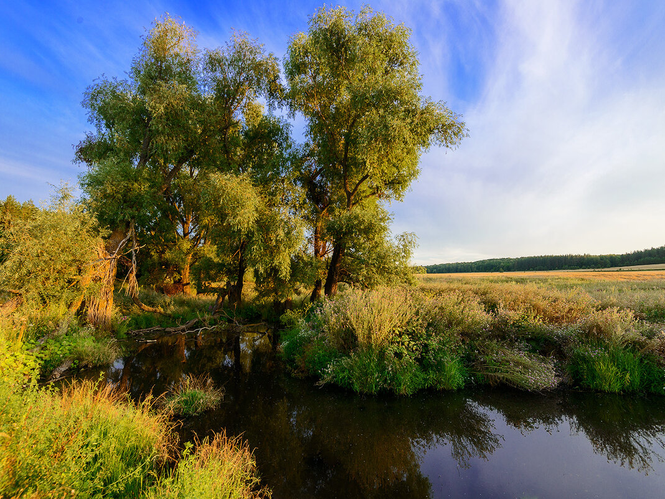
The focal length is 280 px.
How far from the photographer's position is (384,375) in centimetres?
773

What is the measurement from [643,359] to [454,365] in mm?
5187

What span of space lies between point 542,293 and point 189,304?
19346mm

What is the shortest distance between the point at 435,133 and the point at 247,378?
13450mm

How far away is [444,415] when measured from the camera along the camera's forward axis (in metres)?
6.65

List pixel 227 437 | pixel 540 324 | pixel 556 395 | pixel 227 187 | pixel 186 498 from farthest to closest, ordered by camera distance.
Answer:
pixel 227 187 > pixel 540 324 > pixel 556 395 > pixel 227 437 > pixel 186 498

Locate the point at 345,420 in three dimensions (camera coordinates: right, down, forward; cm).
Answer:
(28, 386, 634)

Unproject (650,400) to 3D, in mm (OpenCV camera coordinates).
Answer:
(7950, 3786, 7484)

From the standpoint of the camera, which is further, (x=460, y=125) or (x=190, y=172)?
(x=190, y=172)

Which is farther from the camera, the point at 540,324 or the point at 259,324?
the point at 259,324

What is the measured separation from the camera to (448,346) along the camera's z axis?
27.8 feet

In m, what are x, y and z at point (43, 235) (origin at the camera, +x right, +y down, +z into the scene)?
(-10.07, -0.48, 9.24)

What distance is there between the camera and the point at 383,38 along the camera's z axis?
14.6m

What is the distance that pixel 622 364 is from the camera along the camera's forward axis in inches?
318

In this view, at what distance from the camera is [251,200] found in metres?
12.8

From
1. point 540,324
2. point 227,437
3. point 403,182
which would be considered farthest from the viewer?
point 403,182

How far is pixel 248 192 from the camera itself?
41.9 feet

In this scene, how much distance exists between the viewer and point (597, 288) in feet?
77.4

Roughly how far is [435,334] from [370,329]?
2114 mm

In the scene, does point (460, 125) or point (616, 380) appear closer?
point (616, 380)

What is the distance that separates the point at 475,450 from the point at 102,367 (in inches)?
428

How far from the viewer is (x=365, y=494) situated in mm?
4196

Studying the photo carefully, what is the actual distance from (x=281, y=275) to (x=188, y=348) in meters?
5.06
